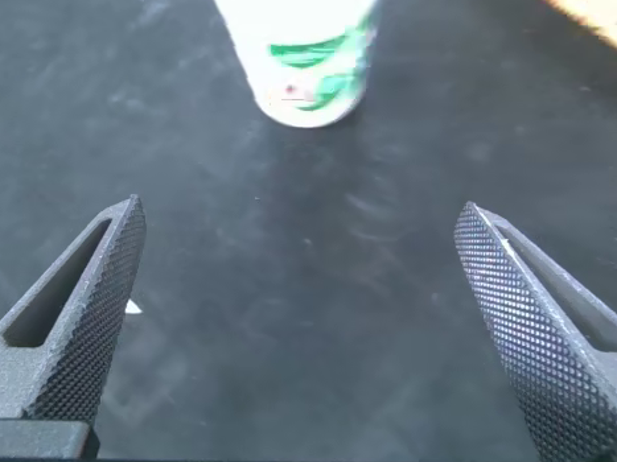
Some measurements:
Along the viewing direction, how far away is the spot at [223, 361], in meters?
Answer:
about 0.219 meters
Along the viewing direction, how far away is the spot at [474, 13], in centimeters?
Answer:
about 23.4 centimeters
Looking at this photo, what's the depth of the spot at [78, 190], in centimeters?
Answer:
about 23.1 centimeters
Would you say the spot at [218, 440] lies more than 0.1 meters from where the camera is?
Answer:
yes
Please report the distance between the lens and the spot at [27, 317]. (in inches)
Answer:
about 3.3 inches
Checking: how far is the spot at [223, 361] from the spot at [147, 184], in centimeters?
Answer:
about 10.4 centimeters
